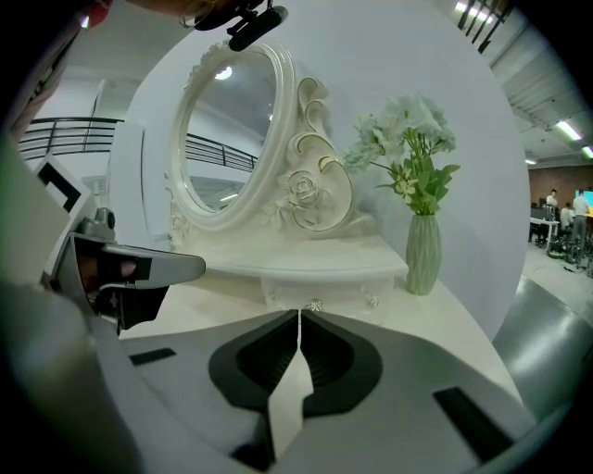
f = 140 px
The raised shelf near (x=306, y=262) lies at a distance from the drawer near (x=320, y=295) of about 4.2cm.
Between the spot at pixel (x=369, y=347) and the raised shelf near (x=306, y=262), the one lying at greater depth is the raised shelf near (x=306, y=262).
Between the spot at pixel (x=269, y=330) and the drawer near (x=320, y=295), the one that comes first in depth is the spot at pixel (x=269, y=330).
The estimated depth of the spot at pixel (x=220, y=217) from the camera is 32.5cm.
